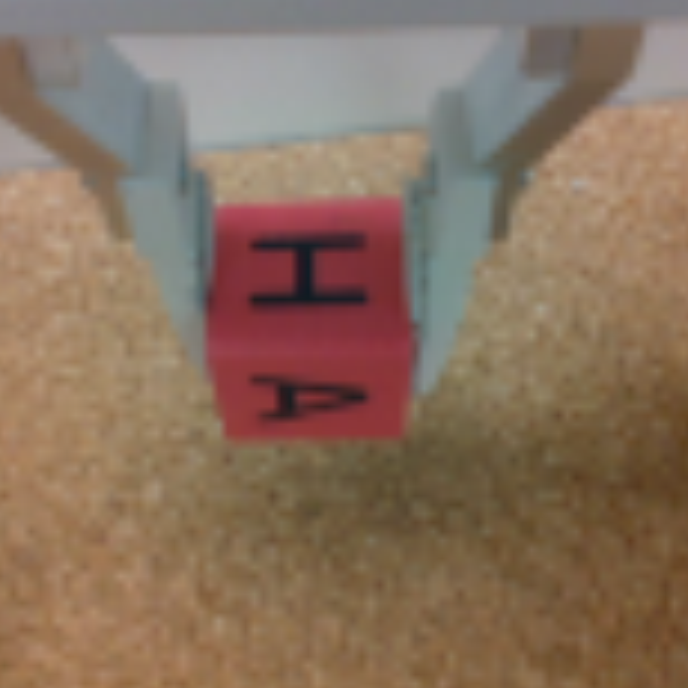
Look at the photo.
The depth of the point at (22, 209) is 315 millimetres.
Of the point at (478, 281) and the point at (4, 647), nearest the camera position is the point at (4, 647).
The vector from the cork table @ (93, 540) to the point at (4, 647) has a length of 31 millimetres.
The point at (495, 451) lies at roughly 241 millimetres from the camera.
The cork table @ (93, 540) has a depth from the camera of 236 millimetres.
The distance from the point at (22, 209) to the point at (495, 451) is 179 millimetres.
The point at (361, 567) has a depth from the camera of 224 millimetres.
